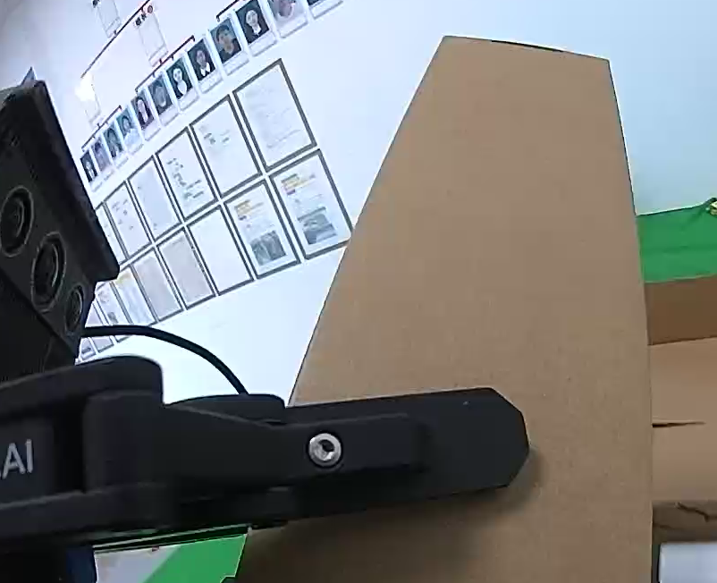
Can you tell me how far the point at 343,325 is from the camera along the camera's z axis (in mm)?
145

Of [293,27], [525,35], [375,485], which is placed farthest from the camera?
[293,27]

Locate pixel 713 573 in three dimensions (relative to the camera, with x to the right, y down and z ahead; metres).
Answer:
(0.178, 0.133, 0.205)

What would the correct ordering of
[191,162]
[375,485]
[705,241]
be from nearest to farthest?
[375,485] → [705,241] → [191,162]

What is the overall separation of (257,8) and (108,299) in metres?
1.720

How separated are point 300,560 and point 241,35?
1897 mm

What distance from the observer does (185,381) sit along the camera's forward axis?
8.353 feet

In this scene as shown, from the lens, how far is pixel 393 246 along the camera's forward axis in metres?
0.163

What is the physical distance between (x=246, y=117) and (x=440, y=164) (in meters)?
1.774

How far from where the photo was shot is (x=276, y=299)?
2.052 meters

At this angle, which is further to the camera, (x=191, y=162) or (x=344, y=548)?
(x=191, y=162)

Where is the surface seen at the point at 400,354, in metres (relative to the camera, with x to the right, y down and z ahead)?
(0.011, 0.016, 0.136)

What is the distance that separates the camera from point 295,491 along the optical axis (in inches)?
3.33

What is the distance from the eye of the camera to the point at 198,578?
49.7 centimetres

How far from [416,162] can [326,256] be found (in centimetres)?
166.2

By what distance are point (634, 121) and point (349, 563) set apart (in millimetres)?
1359

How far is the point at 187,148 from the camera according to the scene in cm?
201.5

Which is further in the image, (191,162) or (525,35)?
(191,162)

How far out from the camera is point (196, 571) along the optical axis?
511 mm

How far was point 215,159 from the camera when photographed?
196.0 cm

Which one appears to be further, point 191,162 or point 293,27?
point 191,162

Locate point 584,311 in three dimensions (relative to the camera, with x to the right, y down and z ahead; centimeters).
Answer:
(6.0, 0.4, 13.9)

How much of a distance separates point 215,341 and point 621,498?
92.50 inches
